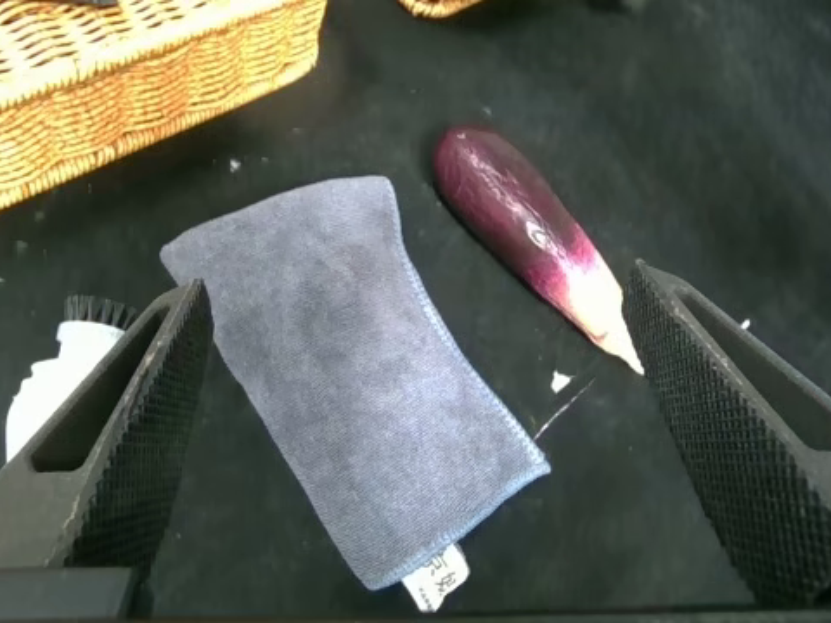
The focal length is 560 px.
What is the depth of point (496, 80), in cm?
35.5
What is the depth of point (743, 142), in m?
0.403
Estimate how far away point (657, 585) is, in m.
0.272
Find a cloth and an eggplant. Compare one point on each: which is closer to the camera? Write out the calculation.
Cloth: pixel (407, 449), depth ≈ 23.7 cm
Eggplant: pixel (496, 191), depth ≈ 28.6 cm
Depths: 23.7 < 28.6
Answer: cloth
